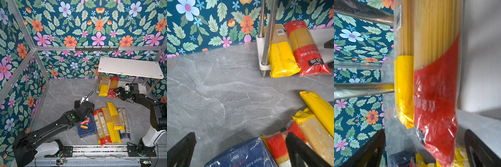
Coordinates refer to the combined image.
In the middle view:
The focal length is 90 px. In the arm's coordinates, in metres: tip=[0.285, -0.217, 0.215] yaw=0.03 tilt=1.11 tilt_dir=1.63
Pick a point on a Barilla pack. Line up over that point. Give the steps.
Barilla pack: at (243, 156)
Where the gripper would land: (246, 147)
Gap right in the image ≈ -0.006 m
Gap up in the image ≈ -0.014 m
Image right, in the arm's axes = (cos(yaw), sin(yaw)) = (cos(0.03), sin(0.03)) = (1.000, 0.030)
Image up, in the arm's axes = (-sin(yaw), cos(yaw)) = (-0.030, 1.000)
Move = gap right × image right + gap up × image up = -0.006 × (1.000, 0.030) + (-0.014) × (-0.030, 1.000) = (-0.006, -0.014) m
New position = tip + move = (0.285, -0.217) + (-0.006, -0.014) = (0.279, -0.231) m
Distance to move = √((-0.006)² + (-0.014)²) = 0.015 m
Already lined up (within 0.02 m)? 0.015 < 0.02, so yes
